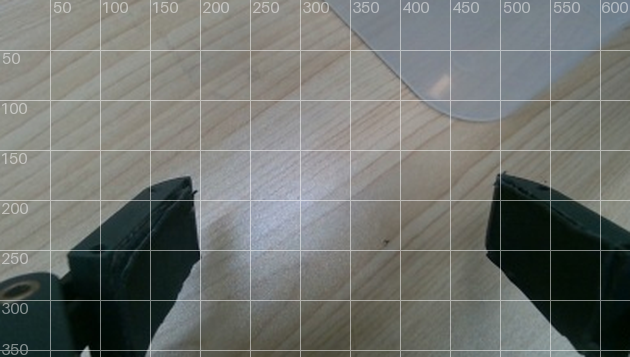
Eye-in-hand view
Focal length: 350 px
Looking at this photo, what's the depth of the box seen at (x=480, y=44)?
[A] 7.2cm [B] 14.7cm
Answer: B
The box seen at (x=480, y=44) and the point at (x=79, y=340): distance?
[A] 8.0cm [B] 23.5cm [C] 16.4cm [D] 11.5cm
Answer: C
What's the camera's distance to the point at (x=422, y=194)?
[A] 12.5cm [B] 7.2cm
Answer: A
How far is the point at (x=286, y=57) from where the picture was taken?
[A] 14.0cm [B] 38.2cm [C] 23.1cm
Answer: A
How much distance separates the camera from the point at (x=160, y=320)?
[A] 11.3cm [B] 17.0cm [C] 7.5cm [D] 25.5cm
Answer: C
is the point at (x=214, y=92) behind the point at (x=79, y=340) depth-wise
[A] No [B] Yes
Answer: B
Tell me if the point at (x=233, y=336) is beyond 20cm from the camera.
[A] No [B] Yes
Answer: A
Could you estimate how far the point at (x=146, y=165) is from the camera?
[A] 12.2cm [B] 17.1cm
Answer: A
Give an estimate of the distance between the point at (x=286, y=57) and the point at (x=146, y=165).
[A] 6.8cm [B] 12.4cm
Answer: A
